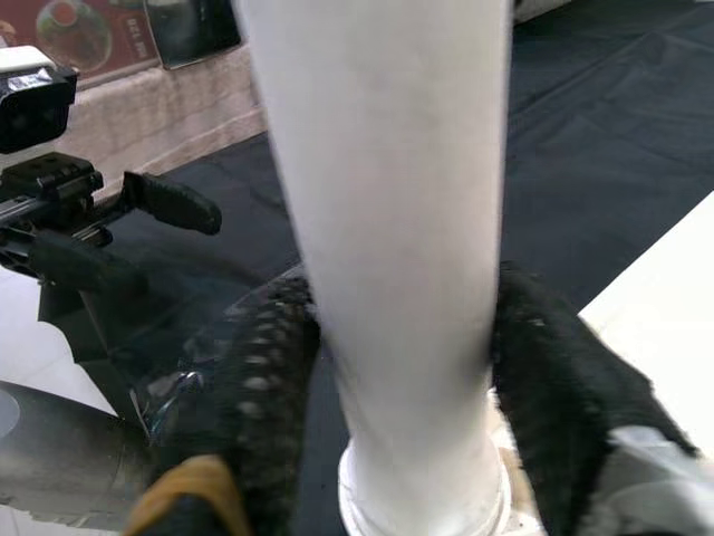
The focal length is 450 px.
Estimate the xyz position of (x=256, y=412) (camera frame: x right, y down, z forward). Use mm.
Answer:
(-13, 21, 62)

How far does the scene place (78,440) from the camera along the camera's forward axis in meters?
0.313

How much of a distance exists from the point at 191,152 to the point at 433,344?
2.475 feet

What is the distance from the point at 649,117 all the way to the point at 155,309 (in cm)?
44.9

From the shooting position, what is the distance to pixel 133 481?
1.099ft

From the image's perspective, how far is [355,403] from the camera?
0.091 m

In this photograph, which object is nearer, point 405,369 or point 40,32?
point 405,369

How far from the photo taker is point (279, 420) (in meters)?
0.063

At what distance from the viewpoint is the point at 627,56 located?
1.709 ft

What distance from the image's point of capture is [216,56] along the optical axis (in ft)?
2.313

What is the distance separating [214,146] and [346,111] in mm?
771

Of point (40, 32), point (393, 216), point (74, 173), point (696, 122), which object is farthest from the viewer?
point (40, 32)

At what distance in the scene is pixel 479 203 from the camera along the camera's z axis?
0.063 meters

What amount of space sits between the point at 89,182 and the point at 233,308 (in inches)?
4.44

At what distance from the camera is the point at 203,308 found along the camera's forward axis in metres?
0.301

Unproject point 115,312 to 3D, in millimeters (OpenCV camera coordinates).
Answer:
(-164, 35, 309)

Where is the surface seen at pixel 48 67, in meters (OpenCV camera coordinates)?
(-0.156, -0.098, 0.231)

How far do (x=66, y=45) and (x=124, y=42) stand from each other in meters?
0.072

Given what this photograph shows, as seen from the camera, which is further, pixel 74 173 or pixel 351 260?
pixel 74 173

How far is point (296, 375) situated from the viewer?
7.1 centimetres

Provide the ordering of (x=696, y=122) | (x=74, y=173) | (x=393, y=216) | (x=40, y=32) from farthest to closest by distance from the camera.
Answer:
(x=40, y=32), (x=696, y=122), (x=74, y=173), (x=393, y=216)

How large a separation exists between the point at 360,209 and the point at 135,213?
38.4 cm

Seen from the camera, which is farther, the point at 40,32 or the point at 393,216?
the point at 40,32
